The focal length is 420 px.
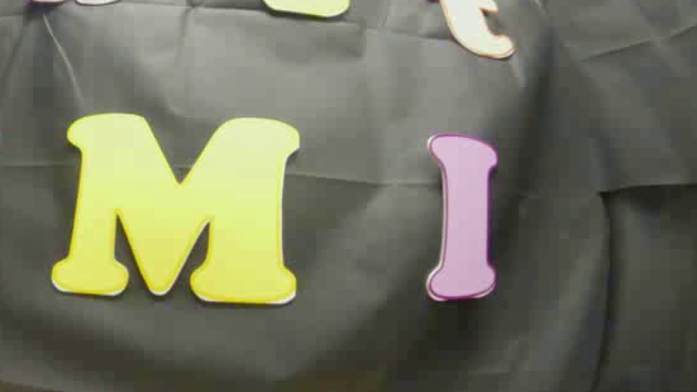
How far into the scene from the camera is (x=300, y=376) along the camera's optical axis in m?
0.524

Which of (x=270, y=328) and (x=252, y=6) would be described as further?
(x=252, y=6)

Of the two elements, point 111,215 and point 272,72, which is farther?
point 272,72

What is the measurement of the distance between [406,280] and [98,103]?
57.7 cm

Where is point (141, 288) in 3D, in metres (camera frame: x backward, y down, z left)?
(-0.480, 0.142, 0.277)

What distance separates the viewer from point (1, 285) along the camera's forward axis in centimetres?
39.7

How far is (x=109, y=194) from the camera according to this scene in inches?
19.49

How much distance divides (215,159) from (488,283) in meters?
0.514

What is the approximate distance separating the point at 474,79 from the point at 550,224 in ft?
1.244

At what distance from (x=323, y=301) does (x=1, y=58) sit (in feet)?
2.342

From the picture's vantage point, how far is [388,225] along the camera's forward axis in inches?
25.23

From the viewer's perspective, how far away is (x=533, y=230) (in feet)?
2.489

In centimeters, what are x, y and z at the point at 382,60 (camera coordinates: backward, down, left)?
(-79.8, -31.4, -8.7)

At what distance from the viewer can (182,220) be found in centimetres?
52.5

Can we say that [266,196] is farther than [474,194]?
No

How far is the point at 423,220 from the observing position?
2.169 feet

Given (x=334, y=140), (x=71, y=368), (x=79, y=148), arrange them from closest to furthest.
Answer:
(x=71, y=368) → (x=79, y=148) → (x=334, y=140)

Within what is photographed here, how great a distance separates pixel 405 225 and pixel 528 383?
46.6 cm

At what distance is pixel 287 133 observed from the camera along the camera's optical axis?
2.067 ft

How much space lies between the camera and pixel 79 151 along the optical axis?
49.6 cm

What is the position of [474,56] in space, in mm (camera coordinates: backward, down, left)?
(-893, -376, -324)

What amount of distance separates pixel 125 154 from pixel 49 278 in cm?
23.5

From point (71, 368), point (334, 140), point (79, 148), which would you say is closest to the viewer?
point (71, 368)
